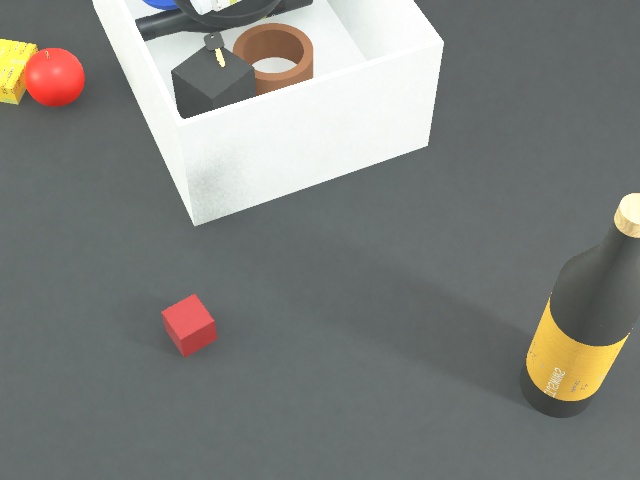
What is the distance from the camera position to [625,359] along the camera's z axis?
100.0 cm

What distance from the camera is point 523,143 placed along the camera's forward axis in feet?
3.830

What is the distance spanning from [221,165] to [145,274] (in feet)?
0.487

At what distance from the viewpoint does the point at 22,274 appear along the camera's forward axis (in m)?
1.052

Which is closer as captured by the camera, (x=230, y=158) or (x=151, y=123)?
(x=230, y=158)

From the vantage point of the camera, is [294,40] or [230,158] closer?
[230,158]

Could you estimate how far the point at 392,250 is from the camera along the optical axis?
1076mm

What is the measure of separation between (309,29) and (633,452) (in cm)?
67.3

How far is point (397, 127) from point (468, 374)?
0.302 meters

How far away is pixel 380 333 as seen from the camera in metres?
1.015

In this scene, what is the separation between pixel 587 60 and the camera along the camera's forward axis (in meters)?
1.250

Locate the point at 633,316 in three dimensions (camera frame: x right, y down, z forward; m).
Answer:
(0.265, 0.065, 0.811)

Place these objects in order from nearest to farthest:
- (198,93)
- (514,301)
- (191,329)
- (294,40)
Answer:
1. (191,329)
2. (514,301)
3. (198,93)
4. (294,40)

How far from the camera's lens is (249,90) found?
1.146m

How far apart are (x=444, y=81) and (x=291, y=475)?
21.94 inches

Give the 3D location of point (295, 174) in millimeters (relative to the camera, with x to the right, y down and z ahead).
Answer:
(-28, -75, 1096)

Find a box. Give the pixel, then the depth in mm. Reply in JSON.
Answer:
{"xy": [211, 82], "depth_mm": 1110}

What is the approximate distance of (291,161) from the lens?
1074mm
